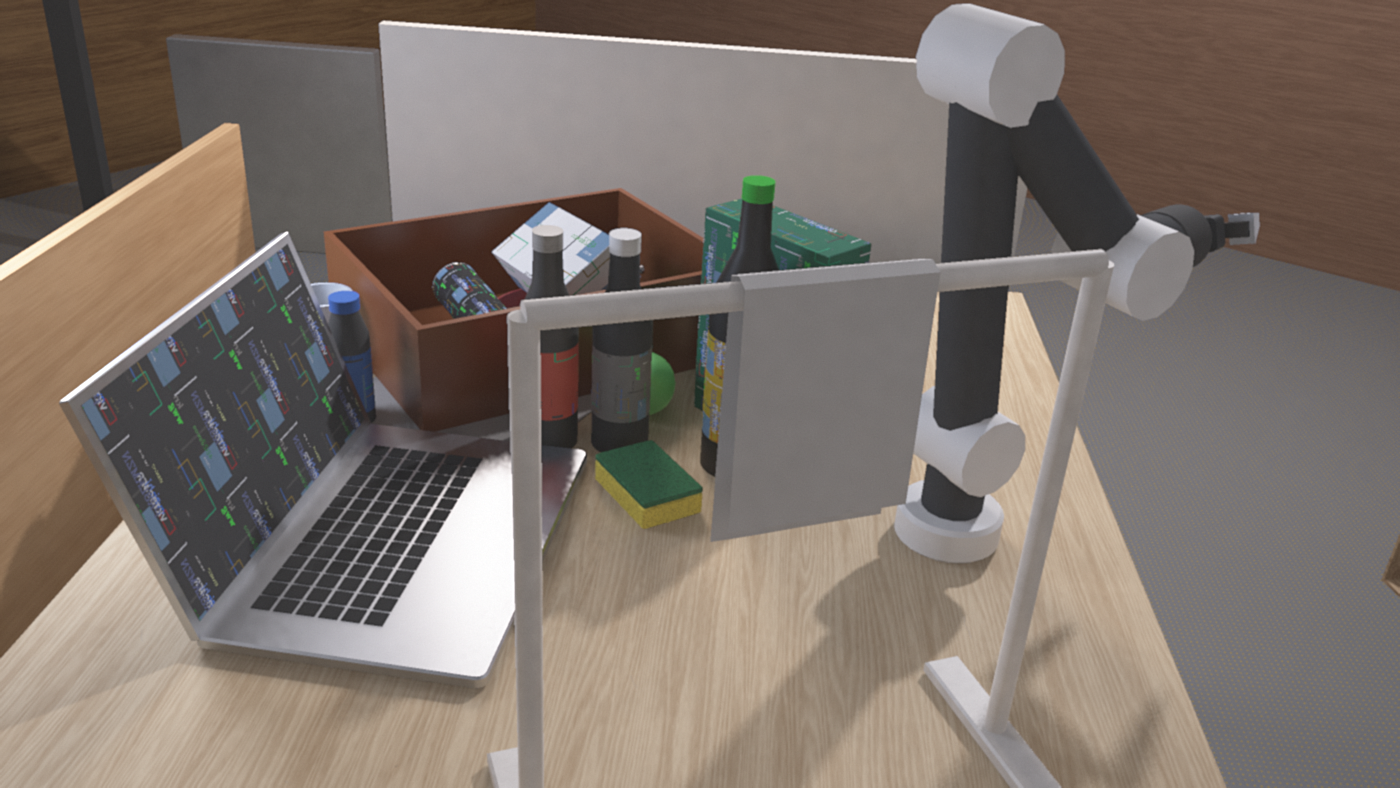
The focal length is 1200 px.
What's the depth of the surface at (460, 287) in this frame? 1.347 m.
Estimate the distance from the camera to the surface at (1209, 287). 3.635 m.
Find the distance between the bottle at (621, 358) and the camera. 1.178 m.
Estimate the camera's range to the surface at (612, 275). 1.158 m.
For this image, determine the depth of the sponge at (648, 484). 1.134 m.
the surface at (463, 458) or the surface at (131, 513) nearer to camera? The surface at (131, 513).
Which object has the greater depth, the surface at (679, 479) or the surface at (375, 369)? The surface at (375, 369).
